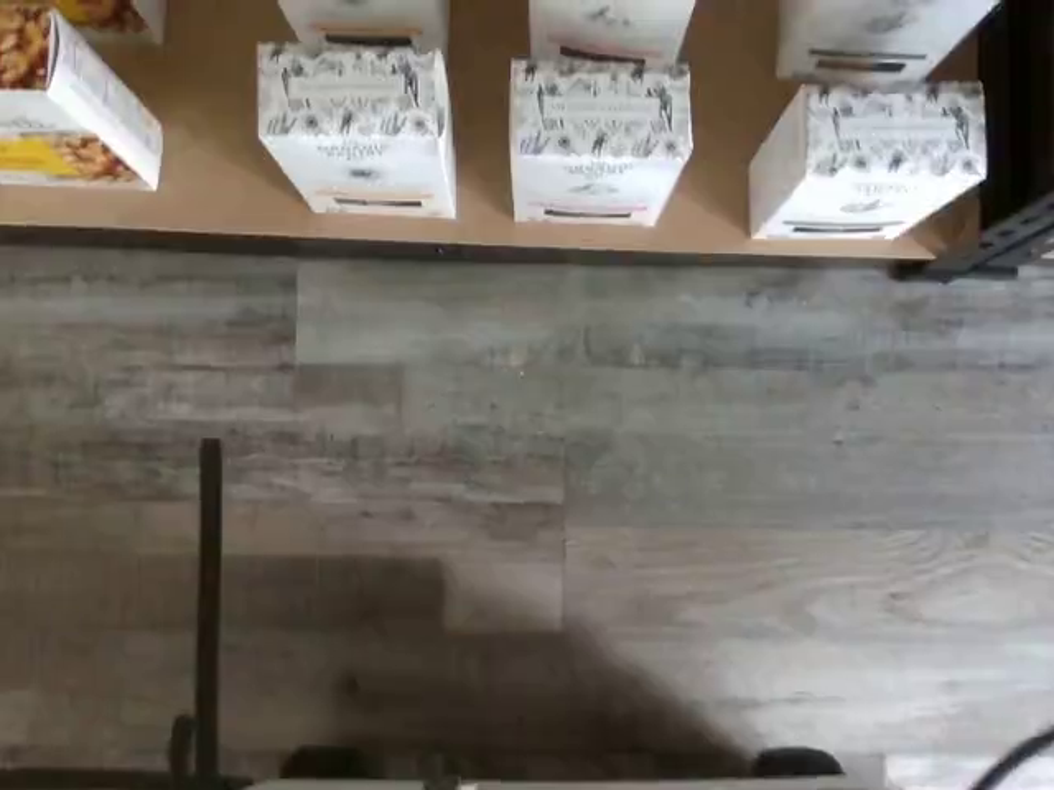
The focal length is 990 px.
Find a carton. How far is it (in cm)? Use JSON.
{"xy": [356, 130], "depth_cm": 66.1}
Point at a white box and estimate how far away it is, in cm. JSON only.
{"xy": [858, 163], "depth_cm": 66.2}
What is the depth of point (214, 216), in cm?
84.1
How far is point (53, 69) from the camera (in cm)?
65.1
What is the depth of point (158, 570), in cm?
88.5
